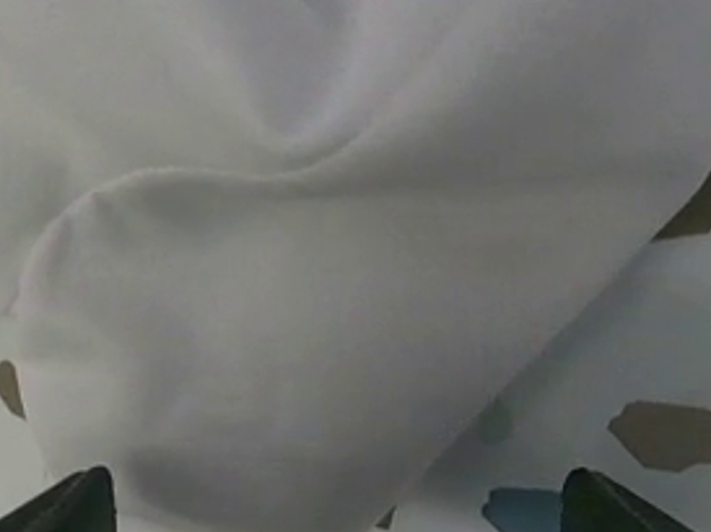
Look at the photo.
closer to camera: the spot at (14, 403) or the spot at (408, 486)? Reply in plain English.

That would be the spot at (408, 486).

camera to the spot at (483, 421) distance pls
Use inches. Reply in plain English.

The depth is 6.2 inches.

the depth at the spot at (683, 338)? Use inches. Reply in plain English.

Around 5.7 inches.

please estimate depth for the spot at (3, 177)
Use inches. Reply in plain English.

I'd say 5.5 inches.

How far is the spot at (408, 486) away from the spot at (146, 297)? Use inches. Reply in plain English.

Just about 1.9 inches.

